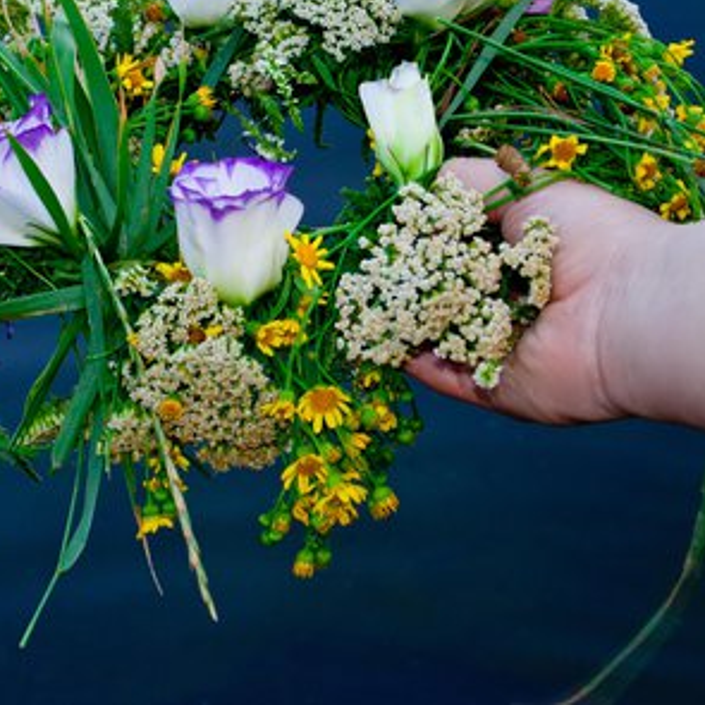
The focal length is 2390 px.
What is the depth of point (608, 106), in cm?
83.5
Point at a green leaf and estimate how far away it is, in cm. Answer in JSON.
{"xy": [10, 309], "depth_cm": 78.8}
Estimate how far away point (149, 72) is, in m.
0.860
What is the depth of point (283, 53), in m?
0.825
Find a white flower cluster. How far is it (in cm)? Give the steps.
Pixel: (443, 285)
Opposite edges: (338, 323), (553, 244)
Size in the image = sqrt((553 - 338)^2 + (323 - 244)^2) = 229 px
True size: about 7.4 cm
Distance = focal length * true size / size in the image = 2390 * 7.4 / 229 = 77.2 cm
